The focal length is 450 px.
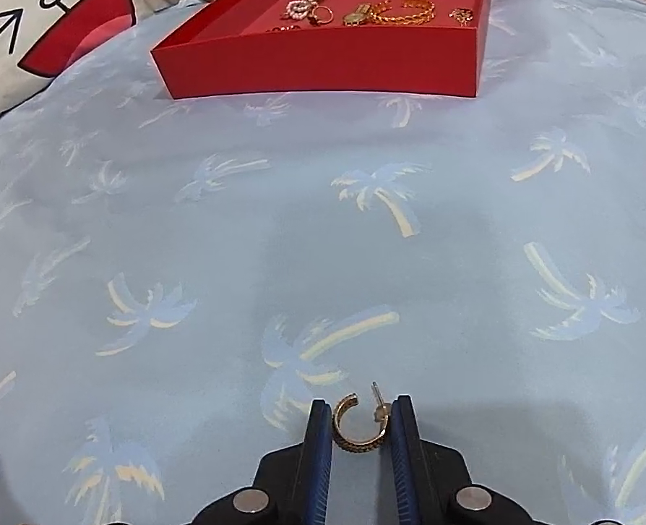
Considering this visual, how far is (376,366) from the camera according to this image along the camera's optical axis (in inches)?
5.38

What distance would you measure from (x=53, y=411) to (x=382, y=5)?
0.40 metres

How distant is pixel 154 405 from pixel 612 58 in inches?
14.74

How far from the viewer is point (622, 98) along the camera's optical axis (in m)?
0.23

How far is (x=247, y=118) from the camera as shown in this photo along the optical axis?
0.913 feet

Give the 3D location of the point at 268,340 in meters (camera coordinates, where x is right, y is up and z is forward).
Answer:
(-0.019, -0.027, 0.151)

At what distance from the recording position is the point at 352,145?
9.13 inches

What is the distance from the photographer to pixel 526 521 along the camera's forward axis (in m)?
0.06

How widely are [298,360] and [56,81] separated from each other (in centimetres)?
59.0

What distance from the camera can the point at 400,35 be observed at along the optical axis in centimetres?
23.9

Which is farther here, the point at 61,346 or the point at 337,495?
the point at 61,346

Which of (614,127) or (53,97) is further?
(53,97)

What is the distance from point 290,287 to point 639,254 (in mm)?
142

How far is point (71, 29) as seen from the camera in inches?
19.29

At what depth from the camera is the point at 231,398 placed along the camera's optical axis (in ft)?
0.45

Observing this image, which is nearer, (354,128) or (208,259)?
(208,259)

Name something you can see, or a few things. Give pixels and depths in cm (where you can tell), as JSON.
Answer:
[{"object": "white cartoon-cat cushion", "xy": [27, 13]}, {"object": "post", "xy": [376, 395], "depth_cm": 13.0}, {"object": "shallow red cardboard tray", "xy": [316, 63], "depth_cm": 27.4}]

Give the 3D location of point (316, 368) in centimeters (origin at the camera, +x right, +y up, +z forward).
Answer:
(-0.2, -3.4, 14.0)
